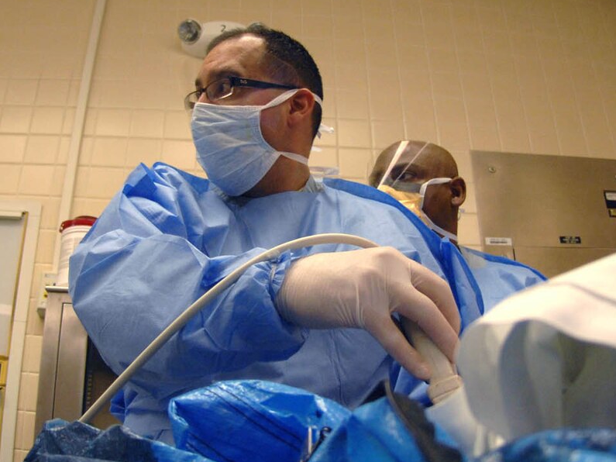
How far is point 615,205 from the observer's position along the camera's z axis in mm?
2655

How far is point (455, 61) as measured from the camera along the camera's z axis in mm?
2917

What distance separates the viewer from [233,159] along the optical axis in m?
1.43

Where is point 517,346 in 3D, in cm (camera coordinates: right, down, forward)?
(10, 5, 36)

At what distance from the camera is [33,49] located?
2.85 metres

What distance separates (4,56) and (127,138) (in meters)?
0.60

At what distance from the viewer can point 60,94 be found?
2.73m

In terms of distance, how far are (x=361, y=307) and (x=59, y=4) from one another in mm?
2493

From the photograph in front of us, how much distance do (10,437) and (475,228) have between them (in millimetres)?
1535

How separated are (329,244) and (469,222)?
1.35 metres

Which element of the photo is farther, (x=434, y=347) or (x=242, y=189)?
(x=242, y=189)

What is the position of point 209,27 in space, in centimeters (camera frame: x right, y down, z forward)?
(-33, -69, 273)

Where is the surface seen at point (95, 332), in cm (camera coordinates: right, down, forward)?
(-29, 14, 108)

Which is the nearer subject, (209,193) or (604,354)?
(604,354)

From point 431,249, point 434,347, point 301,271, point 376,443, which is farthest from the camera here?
point 431,249

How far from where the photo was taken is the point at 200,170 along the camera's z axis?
2546 mm

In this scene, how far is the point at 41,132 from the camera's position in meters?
2.65

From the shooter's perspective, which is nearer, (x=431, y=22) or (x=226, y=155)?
(x=226, y=155)

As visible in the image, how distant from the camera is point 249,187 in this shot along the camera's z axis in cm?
145

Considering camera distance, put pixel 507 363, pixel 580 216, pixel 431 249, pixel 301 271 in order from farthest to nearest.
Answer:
1. pixel 580 216
2. pixel 431 249
3. pixel 301 271
4. pixel 507 363

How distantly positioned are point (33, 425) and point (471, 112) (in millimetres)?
1765

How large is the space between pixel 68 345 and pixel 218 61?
0.96m

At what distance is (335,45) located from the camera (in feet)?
9.43
